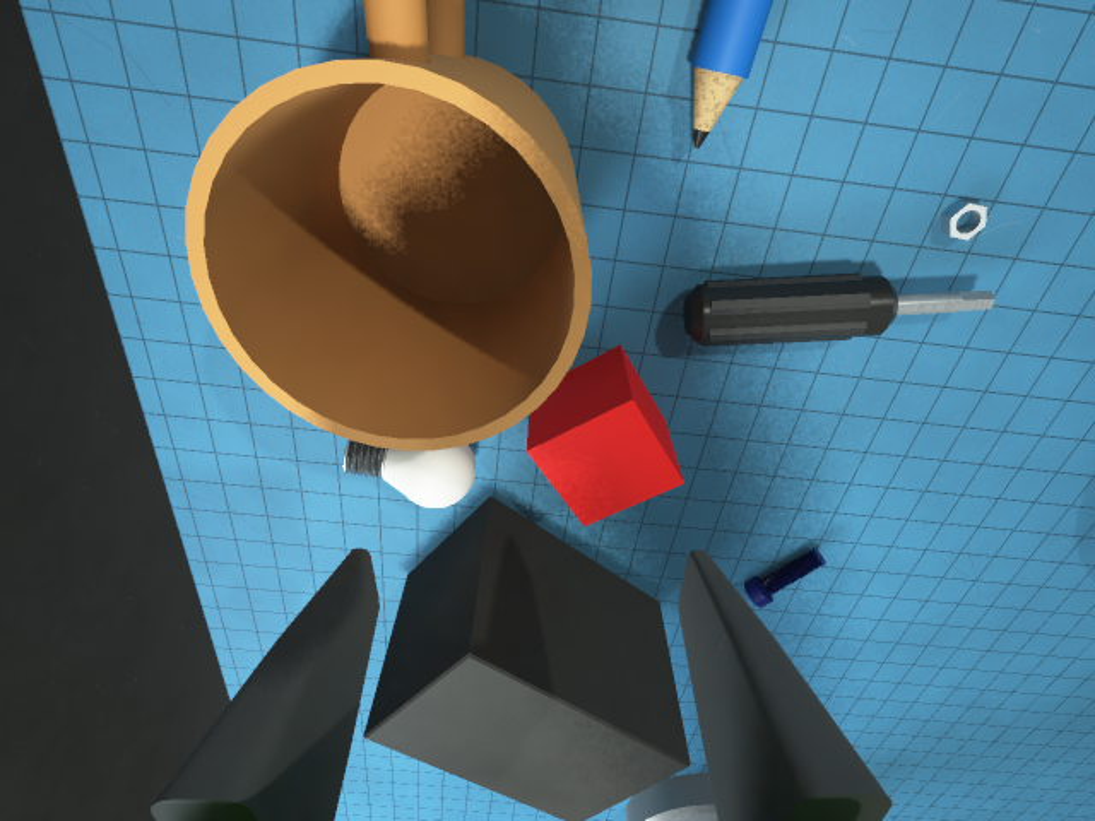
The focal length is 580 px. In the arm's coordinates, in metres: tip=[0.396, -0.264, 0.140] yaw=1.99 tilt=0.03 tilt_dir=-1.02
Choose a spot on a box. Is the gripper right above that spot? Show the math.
Box: pixel (529, 671)
Spot straight below the gripper: (539, 361)
Offset right in the picture ≈ 0.000 m
Offset up in the picture ≈ -0.074 m
Picture right, in the arm's axes = (cos(yaw), sin(yaw)) = (cos(1.99), sin(1.99)) = (-0.407, 0.913)
Picture up, in the arm's axes = (-sin(yaw), cos(yaw)) = (-0.913, -0.407)
Move = offset right × picture right + offset up × picture up = 0.000 × (-0.407, 0.913) + (-0.074) × (-0.913, -0.407) = (0.068, 0.030) m
New position = tip + move = (0.396, -0.264) + (0.068, 0.030) = (0.464, -0.234) m
Length of the move = √(0.068² + 0.030²) = 0.074 m
Lined up (within 0.02 m)? 0.074 ≥ 0.02, so no
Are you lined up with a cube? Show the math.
Cube: pixel (603, 440)
Spot straight below the gripper: (539, 361)
Offset right in the picture ≈ 0.020 m
Offset up in the picture ≈ -0.008 m
Picture right, in the arm's axes = (cos(yaw), sin(yaw)) = (cos(1.99), sin(1.99)) = (-0.407, 0.913)
Picture up, in the arm's axes = (-sin(yaw), cos(yaw)) = (-0.913, -0.407)
Move = offset right × picture right + offset up × picture up = 0.020 × (-0.407, 0.913) + (-0.008) × (-0.913, -0.407) = (-0.001, 0.022) m
New position = tip + move = (0.396, -0.264) + (-0.001, 0.022) = (0.395, -0.242) m
Length of the move = √((-0.001)² + 0.022²) = 0.022 m
Lined up (within 0.02 m)? 0.022 ≥ 0.02, so no
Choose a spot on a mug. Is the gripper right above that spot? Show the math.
Mug: pixel (394, 238)
Spot straight below the gripper: (539, 361)
Offset right in the picture ≈ -0.044 m
Offset up in the picture ≈ 0.041 m
Picture right, in the arm's axes = (cos(yaw), sin(yaw)) = (cos(1.99), sin(1.99)) = (-0.407, 0.913)
Picture up, in the arm's axes = (-sin(yaw), cos(yaw)) = (-0.913, -0.407)
Move = offset right × picture right + offset up × picture up = -0.044 × (-0.407, 0.913) + 0.041 × (-0.913, -0.407) = (-0.020, -0.057) m
New position = tip + move = (0.396, -0.264) + (-0.020, -0.057) = (0.376, -0.321) m
Length of the move = √((-0.020)² + (-0.057)²) = 0.060 m
Lined up (within 0.02 m)? 0.060 ≥ 0.02, so no
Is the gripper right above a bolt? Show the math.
Bolt: pixel (782, 577)
Spot straight below the gripper: (539, 361)
Offset right in the picture ≈ 0.104 m
Offset up in the picture ≈ -0.094 m
Picture right, in the arm's axes = (cos(yaw), sin(yaw)) = (cos(1.99), sin(1.99)) = (-0.407, 0.913)
Picture up, in the arm's axes = (-sin(yaw), cos(yaw)) = (-0.913, -0.407)
Move = offset right × picture right + offset up × picture up = 0.104 × (-0.407, 0.913) + (-0.094) × (-0.913, -0.407) = (0.043, 0.133) m
New position = tip + move = (0.396, -0.264) + (0.043, 0.133) = (0.439, -0.131) m
Length of the move = √(0.043² + 0.133²) = 0.140 m
Lined up (within 0.02 m)? 0.140 ≥ 0.02, so no
